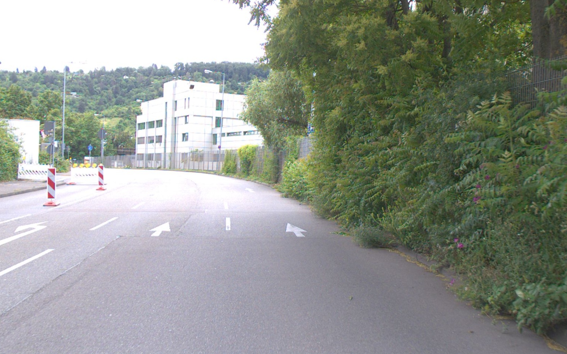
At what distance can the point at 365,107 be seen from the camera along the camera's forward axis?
1239 cm

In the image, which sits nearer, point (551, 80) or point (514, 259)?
point (514, 259)

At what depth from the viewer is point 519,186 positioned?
6.00 metres

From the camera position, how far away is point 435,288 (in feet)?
25.3

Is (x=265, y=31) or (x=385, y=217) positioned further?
(x=265, y=31)

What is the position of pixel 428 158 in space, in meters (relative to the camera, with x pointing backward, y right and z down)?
(-8.72, 2.11, -0.27)

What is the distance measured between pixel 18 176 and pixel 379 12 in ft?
107

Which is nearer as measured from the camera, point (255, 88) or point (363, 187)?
point (363, 187)

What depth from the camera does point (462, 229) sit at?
7.43m

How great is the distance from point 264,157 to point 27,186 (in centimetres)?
1765

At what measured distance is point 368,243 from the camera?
11.3 metres

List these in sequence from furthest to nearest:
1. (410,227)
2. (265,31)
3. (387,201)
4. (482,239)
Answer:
(265,31) > (387,201) > (410,227) > (482,239)

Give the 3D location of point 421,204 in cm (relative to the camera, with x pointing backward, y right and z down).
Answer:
(-860, 197, 37)

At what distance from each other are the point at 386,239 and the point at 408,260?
143 cm

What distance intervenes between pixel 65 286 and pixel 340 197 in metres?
7.28

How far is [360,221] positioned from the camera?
45.5 feet

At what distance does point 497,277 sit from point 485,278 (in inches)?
19.3

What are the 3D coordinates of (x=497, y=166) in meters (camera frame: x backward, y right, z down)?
(-6.62, 2.35, -0.11)

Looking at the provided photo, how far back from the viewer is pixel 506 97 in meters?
7.29

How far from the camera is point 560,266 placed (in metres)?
5.74

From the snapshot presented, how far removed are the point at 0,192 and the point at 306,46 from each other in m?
20.1

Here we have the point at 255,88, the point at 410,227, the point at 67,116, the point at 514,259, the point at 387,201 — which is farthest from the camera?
the point at 67,116

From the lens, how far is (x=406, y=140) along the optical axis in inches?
375
